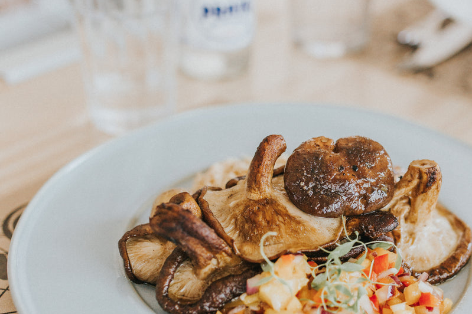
### Wider than 30 millimeters? I mean the oyster mushroom at (266, 211). (yes/no)
Yes

### From the camera's point of view, is the silver cutlery at (434, 40) or the drinking glass at (126, 35) farther away?
The silver cutlery

### How far away does the oyster mushroom at (266, 211) sit from the point where this was shot, in mm?
457 millimeters

